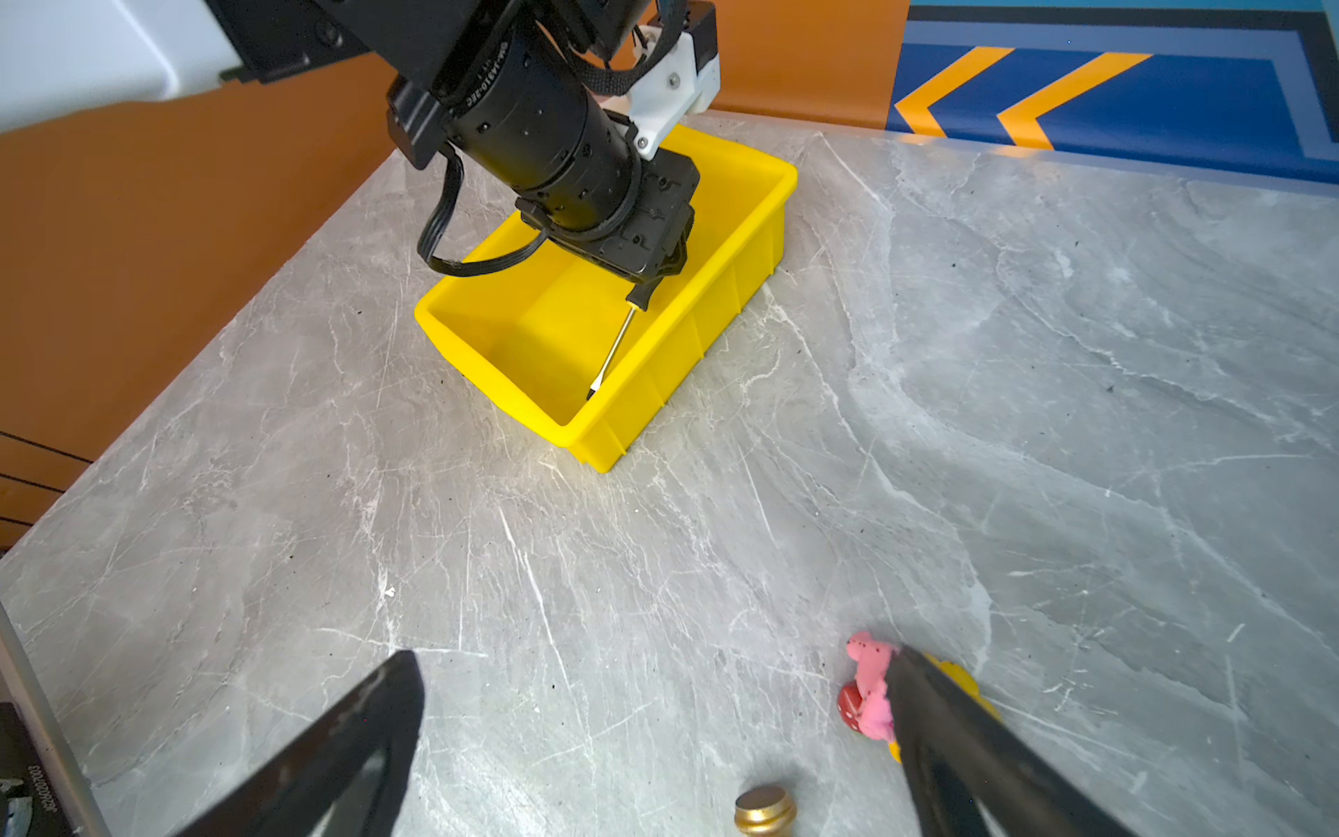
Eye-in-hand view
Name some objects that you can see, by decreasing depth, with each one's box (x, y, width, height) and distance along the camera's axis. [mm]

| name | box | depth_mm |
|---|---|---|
| yellow plastic bin | [416, 127, 382, 345] | 405 |
| pink toy figurine | [838, 631, 60, 111] | 207 |

